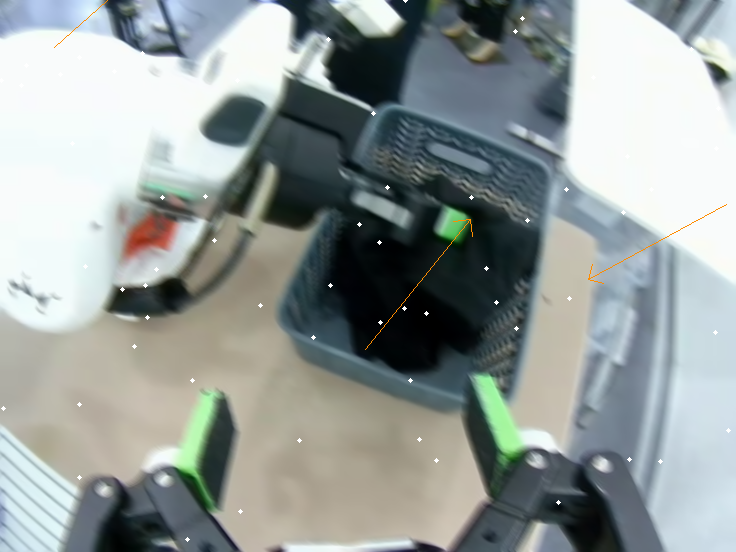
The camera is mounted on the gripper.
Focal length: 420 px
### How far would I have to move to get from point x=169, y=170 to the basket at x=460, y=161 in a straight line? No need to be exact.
approximately 42 cm

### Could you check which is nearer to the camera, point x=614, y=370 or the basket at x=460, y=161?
the basket at x=460, y=161

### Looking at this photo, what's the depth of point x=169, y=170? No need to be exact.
approximately 18 cm

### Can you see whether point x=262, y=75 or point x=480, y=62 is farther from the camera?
point x=480, y=62

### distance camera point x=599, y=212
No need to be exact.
approximately 167 cm

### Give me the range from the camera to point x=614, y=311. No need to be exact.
approximately 147 cm

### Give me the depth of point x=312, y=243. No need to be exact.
approximately 38 cm

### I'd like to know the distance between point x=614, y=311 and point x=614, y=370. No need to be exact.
approximately 24 cm

